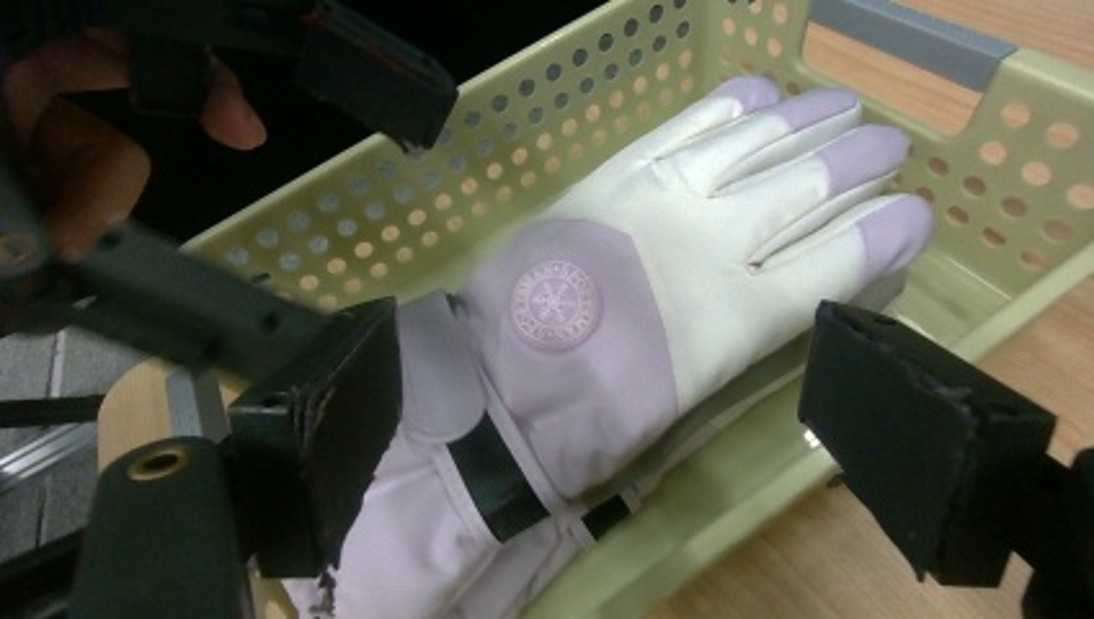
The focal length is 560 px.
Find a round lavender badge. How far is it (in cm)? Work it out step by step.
Pixel: (556, 305)
Edge pixels: (556, 261), (556, 349)
Size in pixels = 349 - 261 = 88 px
Real size: about 2.9 cm
Distance from the camera = focal length * real size / size in pixels = 560 * 2.9 / 88 = 18.5 cm
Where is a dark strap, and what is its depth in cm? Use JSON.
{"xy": [483, 478], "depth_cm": 15.8}
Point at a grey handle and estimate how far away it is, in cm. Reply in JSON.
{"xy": [909, 37], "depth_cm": 20.5}
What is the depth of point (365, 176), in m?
0.25
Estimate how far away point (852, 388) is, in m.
0.08
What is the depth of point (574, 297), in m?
0.18
